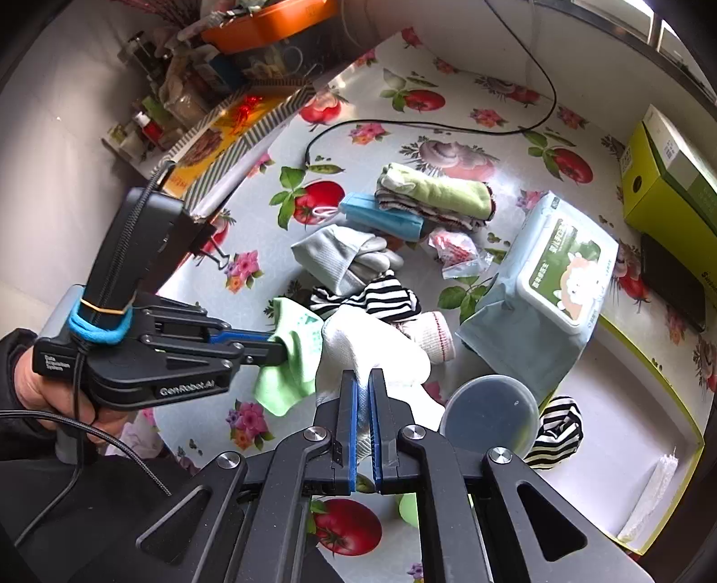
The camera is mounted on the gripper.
[request] Estimate the distance from the camera to the surface at [538, 179]. Use a full sentence.
[reply] The range from the camera to the surface at [538, 179] is 27.4 centimetres.
[request] What distance is the surface at [541, 396] from the camera at? Use a full sentence.
[reply] The surface at [541, 396] appears at a camera distance of 17.4 centimetres.
[request] Depth to the surface at [255, 199], please. Use a full sentence.
[reply] From the look of it, the surface at [255, 199] is 35.5 centimetres from the camera.
